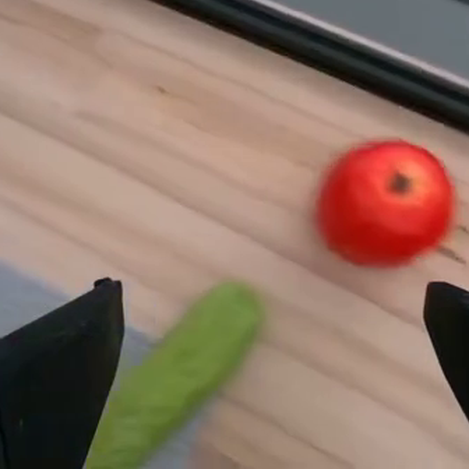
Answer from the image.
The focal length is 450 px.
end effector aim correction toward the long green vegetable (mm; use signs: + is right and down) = (-41, 94)
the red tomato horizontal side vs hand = right
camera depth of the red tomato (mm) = 227
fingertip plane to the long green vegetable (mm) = 89
